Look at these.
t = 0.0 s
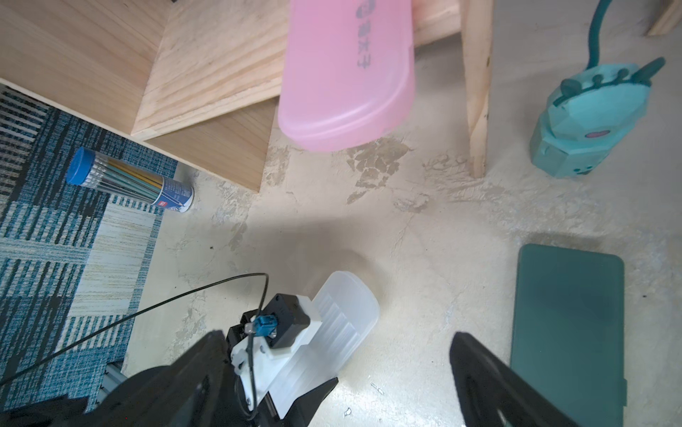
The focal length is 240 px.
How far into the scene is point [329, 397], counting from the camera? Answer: Approximately 31.3 cm.
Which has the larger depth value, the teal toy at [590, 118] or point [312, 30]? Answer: The teal toy at [590, 118].
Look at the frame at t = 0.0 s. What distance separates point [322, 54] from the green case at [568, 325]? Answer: Approximately 28.4 cm.
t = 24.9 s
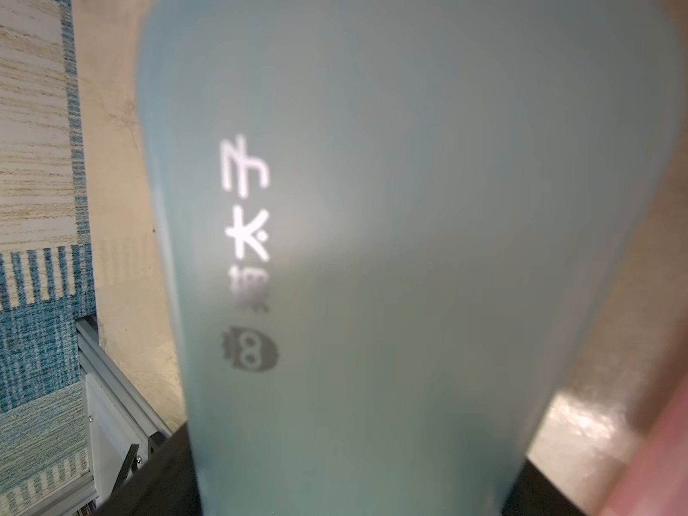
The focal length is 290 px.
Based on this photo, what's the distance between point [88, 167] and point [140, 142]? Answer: Approximately 12.0 cm.
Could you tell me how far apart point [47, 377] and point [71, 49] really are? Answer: Approximately 40.2 cm.
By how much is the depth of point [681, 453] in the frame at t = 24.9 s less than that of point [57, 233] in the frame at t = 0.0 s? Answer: 43.6 cm.
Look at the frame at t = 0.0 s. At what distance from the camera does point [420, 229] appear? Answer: Approximately 31.1 cm.
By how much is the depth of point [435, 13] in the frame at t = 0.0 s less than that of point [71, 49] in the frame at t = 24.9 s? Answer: 19.0 cm.
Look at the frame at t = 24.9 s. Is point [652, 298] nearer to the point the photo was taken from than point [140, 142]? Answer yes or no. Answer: Yes.
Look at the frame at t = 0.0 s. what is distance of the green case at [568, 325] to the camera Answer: Approximately 21.0 cm.
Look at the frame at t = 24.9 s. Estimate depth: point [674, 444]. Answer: Approximately 9.4 cm.
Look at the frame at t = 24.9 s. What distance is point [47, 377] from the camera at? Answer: Approximately 40.4 cm.
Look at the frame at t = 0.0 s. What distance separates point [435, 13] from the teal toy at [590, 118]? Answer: Approximately 15.9 cm.
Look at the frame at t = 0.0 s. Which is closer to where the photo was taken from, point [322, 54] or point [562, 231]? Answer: Point [322, 54].
